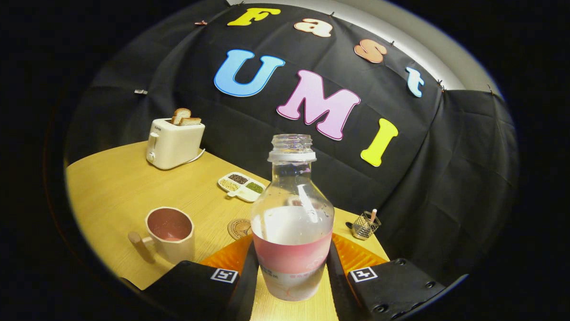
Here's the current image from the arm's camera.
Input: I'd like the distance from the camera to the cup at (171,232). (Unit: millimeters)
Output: About 179 mm.
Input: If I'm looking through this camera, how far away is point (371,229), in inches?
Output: Looks like 16.3 in.
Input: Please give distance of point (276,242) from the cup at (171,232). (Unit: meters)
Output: It's about 0.223 m.
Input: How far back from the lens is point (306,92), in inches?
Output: It's about 25.3 in away.
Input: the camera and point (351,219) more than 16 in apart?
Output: Yes
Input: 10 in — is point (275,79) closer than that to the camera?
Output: No
